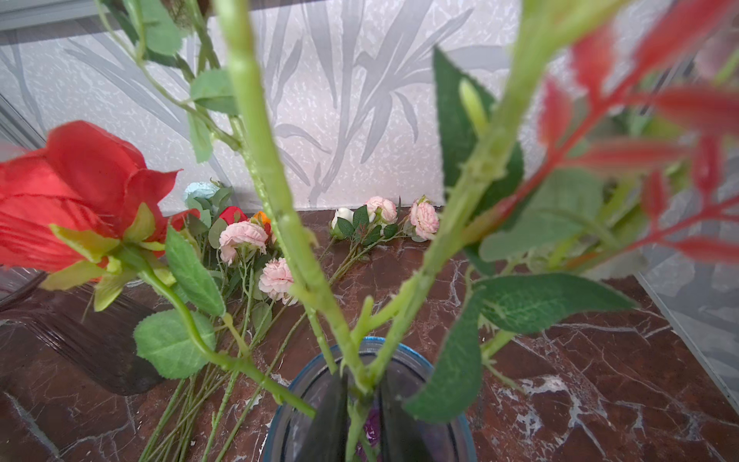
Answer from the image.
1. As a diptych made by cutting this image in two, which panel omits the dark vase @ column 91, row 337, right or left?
right
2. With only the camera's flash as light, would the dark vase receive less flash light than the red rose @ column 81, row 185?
yes
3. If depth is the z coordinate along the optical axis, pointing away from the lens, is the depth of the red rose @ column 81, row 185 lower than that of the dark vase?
yes
